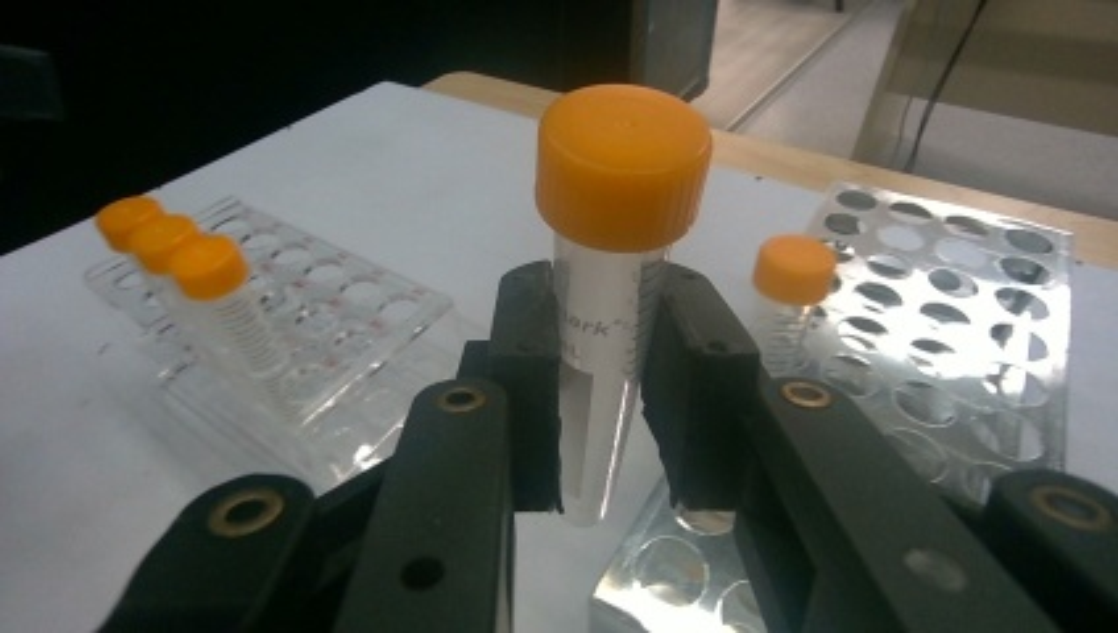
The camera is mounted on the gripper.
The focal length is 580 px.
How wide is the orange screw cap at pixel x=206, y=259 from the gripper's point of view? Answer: 2.0cm
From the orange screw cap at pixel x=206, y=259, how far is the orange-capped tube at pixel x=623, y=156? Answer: 17.0cm
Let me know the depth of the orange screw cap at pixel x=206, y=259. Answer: 18.0cm
